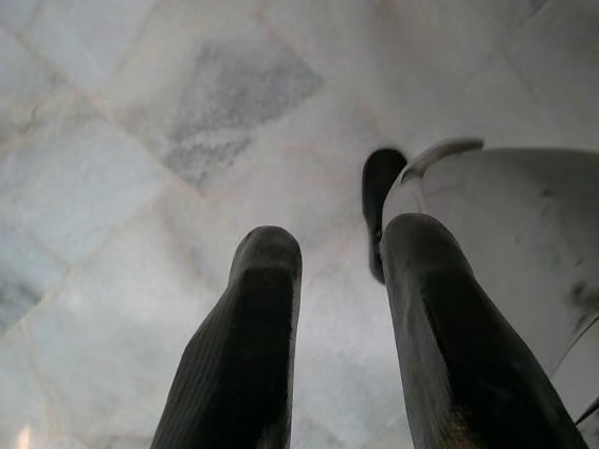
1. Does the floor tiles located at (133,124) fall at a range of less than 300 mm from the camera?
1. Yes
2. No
2. No
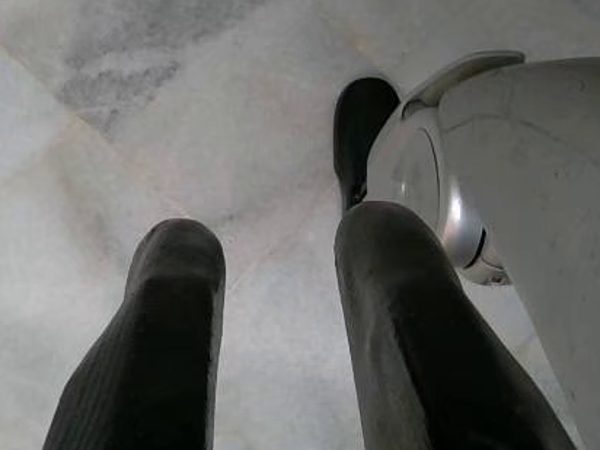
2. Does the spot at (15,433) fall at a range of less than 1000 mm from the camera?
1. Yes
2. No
1. Yes
